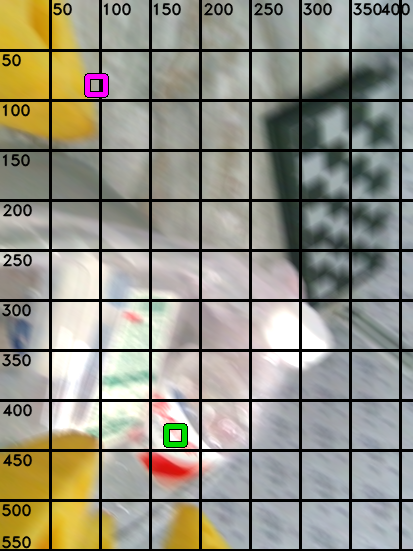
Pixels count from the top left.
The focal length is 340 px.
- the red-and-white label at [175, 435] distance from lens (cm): 17.3
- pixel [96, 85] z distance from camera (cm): 33.6
